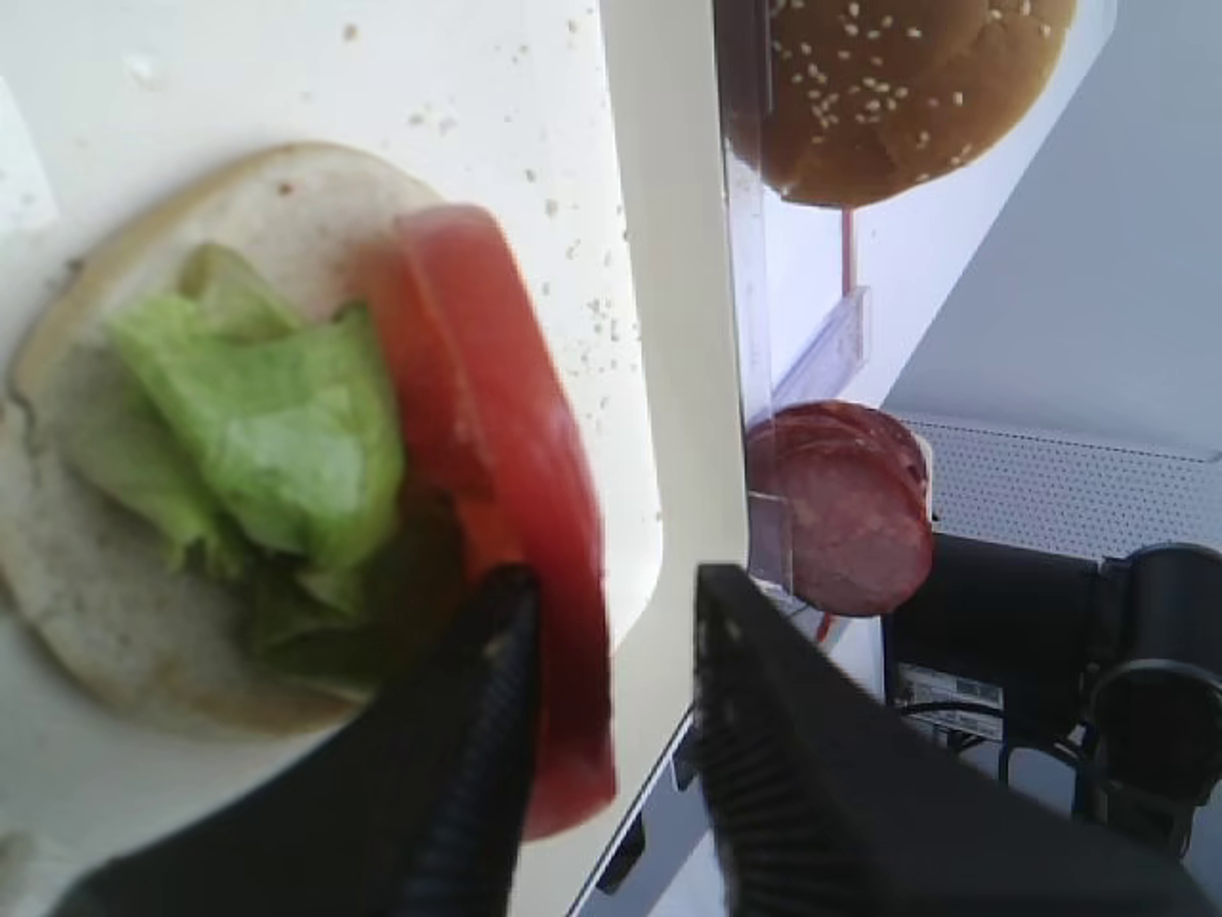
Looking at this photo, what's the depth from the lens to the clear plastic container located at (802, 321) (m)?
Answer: 0.372
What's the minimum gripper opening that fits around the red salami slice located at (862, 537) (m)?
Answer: 0.040
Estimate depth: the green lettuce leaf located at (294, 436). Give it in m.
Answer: 0.105
